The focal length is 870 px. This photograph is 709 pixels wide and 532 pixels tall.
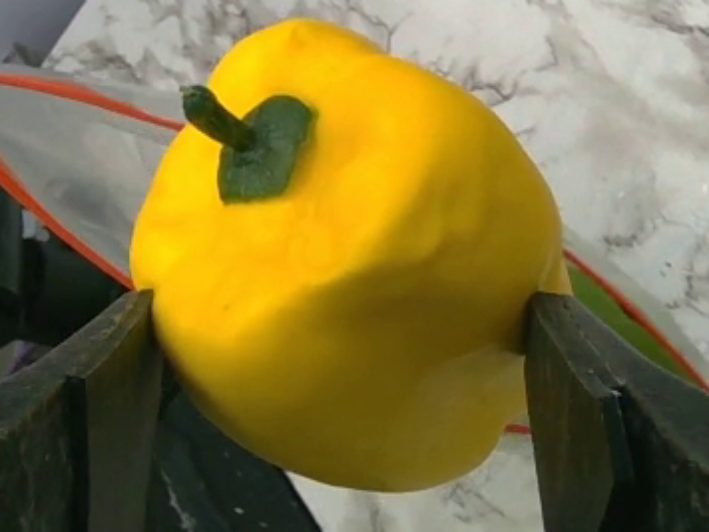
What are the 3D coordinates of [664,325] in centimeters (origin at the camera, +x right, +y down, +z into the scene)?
(12.9, 2.5, 35.7)

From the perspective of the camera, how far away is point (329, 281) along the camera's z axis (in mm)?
122

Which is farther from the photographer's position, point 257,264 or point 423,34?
point 423,34

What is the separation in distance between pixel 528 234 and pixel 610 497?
47 millimetres

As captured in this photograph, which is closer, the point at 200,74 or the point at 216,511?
the point at 216,511

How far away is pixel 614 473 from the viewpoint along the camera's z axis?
0.09m

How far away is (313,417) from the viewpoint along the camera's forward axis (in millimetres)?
136

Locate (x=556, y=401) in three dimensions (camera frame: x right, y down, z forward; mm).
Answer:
(29, 19, 125)

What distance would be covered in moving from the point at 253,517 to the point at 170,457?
0.07 metres

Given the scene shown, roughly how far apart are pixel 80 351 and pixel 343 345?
3.6cm

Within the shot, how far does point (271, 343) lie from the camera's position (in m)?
0.13

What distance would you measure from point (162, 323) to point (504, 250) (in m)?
0.06

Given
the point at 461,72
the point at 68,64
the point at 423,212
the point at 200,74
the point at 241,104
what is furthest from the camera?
the point at 68,64

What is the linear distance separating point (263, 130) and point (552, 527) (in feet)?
0.25

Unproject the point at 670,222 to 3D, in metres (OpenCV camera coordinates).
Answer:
(0.136, -0.019, 0.365)

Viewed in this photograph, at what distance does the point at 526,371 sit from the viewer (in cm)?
14.9

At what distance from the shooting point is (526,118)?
0.42 metres

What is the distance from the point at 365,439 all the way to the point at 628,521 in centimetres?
5.9

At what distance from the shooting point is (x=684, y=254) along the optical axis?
1.176ft

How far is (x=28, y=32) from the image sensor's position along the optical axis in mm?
735

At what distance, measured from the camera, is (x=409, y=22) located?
0.48m

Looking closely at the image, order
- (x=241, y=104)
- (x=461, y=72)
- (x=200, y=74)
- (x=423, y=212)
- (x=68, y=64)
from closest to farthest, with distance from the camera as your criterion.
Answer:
(x=423, y=212)
(x=241, y=104)
(x=461, y=72)
(x=200, y=74)
(x=68, y=64)
